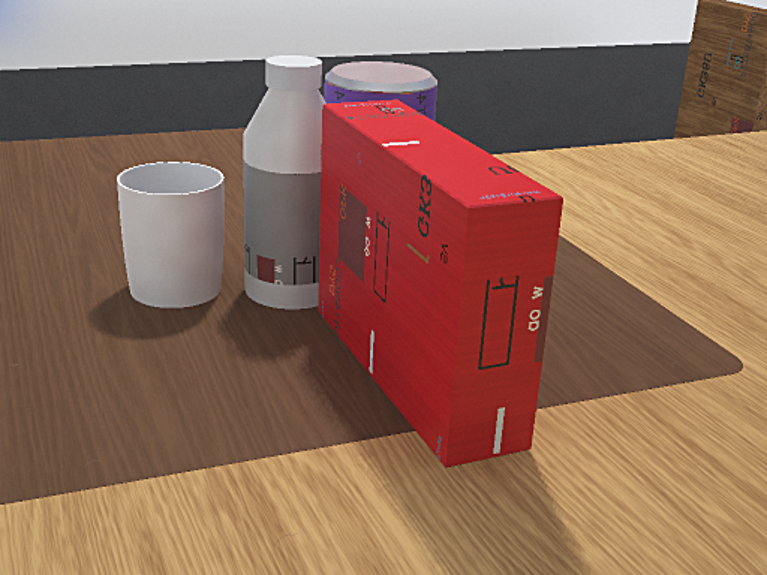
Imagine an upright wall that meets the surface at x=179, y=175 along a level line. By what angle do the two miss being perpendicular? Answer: ~90 deg
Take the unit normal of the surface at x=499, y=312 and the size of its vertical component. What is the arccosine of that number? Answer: ~90 deg
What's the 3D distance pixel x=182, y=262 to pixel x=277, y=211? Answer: ~6 cm
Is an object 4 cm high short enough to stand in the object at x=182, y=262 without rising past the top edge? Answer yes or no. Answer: yes
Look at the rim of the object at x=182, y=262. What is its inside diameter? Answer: ~6 cm
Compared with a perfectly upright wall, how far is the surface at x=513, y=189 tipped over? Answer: ~90 deg
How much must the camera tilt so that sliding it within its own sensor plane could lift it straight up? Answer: ~24 deg
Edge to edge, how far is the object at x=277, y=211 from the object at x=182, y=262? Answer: ~1 cm
